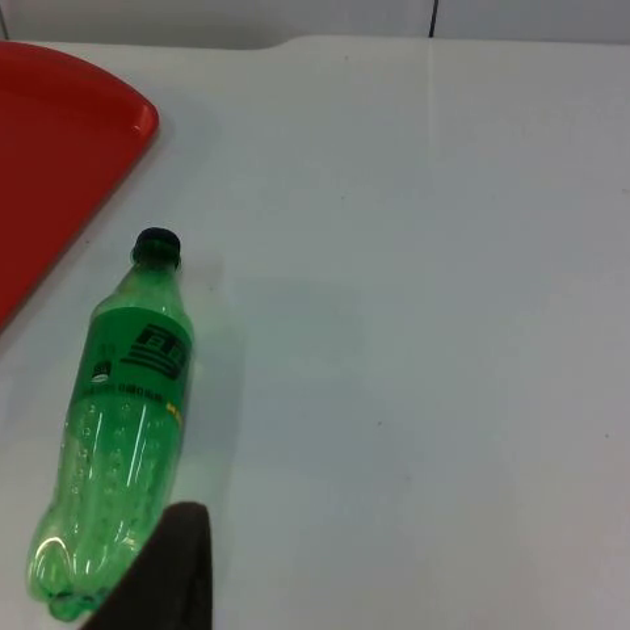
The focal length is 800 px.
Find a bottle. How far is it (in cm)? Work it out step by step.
Location: (122, 429)
Opposite edges: (67, 412), (180, 442)
Apparent size = sqrt((180 - 67)^2 + (442 - 412)^2) = 117 px
Actual size ≈ 6.0 cm
Distance from the camera = focal length * actual size / apparent size = 800 * 6.0 / 117 = 41.0 cm
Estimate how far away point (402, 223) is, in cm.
56.8
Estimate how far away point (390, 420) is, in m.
0.462
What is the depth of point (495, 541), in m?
0.413
